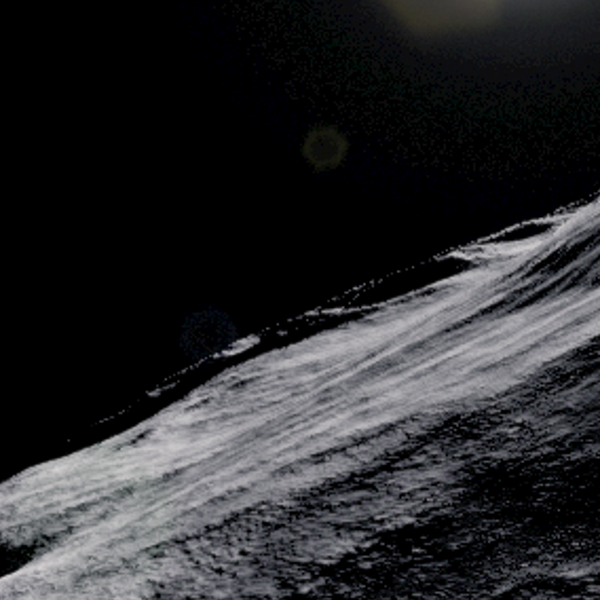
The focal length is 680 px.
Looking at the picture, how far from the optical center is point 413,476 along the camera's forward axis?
229ft

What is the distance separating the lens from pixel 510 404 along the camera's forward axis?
74.0 meters

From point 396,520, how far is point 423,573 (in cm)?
1085

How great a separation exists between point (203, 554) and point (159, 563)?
7.51 metres

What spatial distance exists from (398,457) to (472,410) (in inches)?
398

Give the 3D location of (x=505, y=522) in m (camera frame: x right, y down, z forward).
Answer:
(14.69, 15.77, 51.40)

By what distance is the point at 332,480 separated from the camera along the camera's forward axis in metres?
82.0

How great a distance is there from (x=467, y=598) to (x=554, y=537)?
6853mm

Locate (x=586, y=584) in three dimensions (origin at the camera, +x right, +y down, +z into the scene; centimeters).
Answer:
(1595, 1570, 4062)

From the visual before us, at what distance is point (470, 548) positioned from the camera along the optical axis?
168 feet

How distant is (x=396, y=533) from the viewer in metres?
59.9

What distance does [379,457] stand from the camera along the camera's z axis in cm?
8155

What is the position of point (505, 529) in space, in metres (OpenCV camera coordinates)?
(14.45, 15.96, 50.63)

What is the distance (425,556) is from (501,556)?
7304 millimetres

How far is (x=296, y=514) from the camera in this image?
76.5 m

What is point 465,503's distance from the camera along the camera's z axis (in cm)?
5779

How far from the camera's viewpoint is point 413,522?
60117 mm

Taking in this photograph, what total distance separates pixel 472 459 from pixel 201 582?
29.4 m
